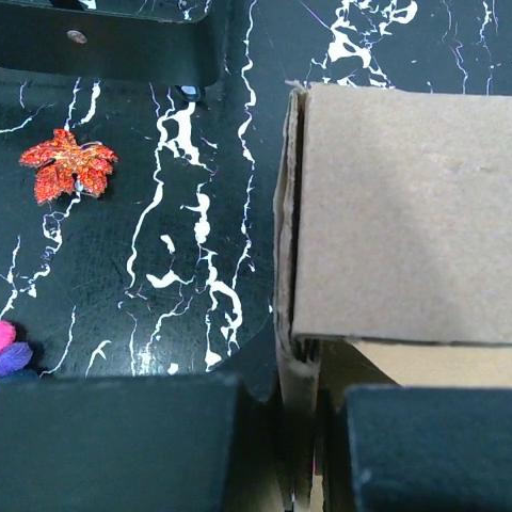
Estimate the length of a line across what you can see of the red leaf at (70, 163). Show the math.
Physical span ≈ 4.3 cm
Opposite edges: (35, 168), (118, 157)
Span in pixels = √((118 - 35)² + (168 - 157)²) = 84 px
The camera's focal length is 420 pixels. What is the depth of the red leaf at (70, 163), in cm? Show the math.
Distance = focal length × physical span / span in pixels = 420 × 4.3 / 84 = 21.5 cm
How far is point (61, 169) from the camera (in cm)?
21.8
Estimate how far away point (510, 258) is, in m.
0.063
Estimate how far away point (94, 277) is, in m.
0.220
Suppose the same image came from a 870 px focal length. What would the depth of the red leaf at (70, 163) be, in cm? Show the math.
Distance = focal length × physical span / span in pixels = 870 × 4.3 / 84 = 44.5 cm
